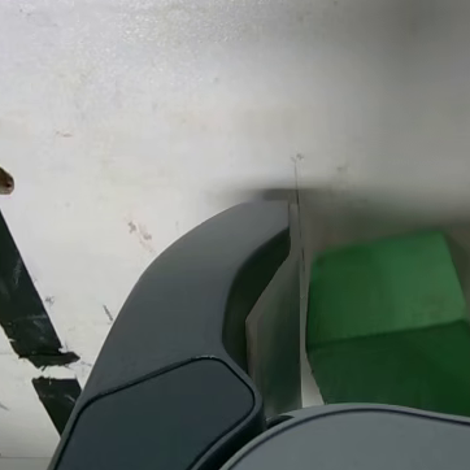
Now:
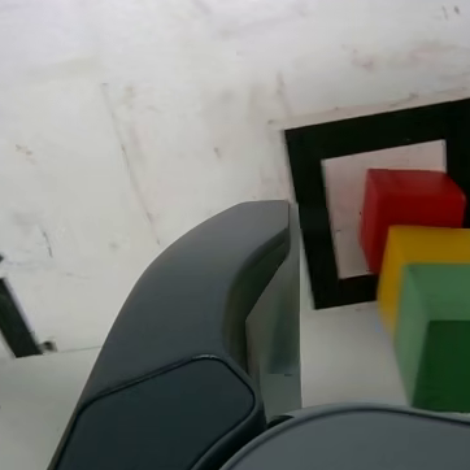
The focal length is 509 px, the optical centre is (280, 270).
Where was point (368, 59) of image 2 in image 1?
out of view
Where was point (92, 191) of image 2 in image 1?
hidden
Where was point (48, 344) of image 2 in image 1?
hidden
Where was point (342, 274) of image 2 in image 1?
out of view
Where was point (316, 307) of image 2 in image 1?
out of view
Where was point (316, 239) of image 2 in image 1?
out of view
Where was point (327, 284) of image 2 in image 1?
out of view
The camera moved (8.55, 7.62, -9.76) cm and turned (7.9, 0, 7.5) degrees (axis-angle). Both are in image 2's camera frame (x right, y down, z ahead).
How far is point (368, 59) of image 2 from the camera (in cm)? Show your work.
Match in image 1: out of view, so can't triangulate
Depth by eye ~ 23.1 cm
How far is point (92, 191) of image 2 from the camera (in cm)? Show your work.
Match in image 1: hidden, so can't triangulate
Depth by eye ~ 26.5 cm
